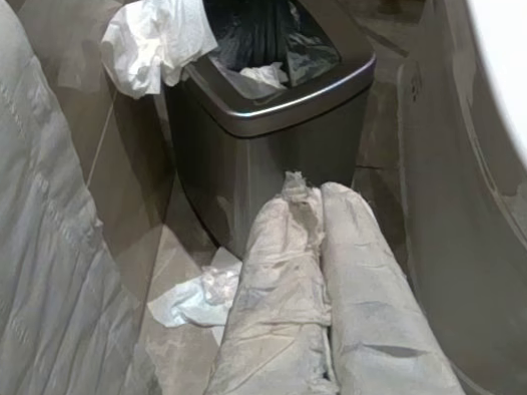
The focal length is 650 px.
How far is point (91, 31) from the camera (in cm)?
57.8
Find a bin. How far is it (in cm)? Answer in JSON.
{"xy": [255, 131], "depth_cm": 62.4}
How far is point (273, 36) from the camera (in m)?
0.767
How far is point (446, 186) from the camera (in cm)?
75.2
